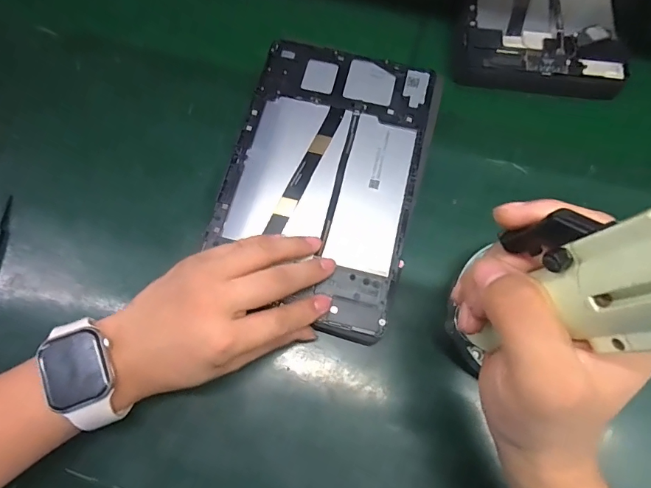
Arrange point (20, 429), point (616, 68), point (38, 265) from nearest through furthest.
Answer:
1. point (20, 429)
2. point (38, 265)
3. point (616, 68)

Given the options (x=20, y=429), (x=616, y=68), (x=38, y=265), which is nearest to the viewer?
(x=20, y=429)

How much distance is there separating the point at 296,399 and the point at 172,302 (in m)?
0.121

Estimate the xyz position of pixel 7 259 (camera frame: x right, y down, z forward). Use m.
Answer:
(-0.261, 0.012, 0.340)

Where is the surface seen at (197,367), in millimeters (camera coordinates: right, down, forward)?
(-79, 76, 258)

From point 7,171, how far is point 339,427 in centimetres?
34.1

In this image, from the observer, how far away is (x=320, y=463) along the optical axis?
302mm

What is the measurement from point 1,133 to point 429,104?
14.54 inches

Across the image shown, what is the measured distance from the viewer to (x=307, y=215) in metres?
0.335

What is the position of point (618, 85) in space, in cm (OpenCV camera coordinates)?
(26.6, -14.4, 39.4)

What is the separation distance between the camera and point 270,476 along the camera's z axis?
30.0cm

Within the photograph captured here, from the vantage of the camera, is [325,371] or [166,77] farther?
[166,77]

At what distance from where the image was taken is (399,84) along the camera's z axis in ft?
1.227

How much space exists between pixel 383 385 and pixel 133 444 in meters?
0.183

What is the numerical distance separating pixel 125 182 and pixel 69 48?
14.8 cm

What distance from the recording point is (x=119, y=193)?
35.9 centimetres

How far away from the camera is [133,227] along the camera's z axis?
357mm

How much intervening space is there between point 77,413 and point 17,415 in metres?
0.055

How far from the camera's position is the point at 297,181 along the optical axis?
1.123ft

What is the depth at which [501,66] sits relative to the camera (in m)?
0.389

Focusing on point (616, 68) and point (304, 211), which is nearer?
point (304, 211)

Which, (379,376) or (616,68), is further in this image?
(616,68)

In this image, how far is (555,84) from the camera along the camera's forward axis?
39.5 cm
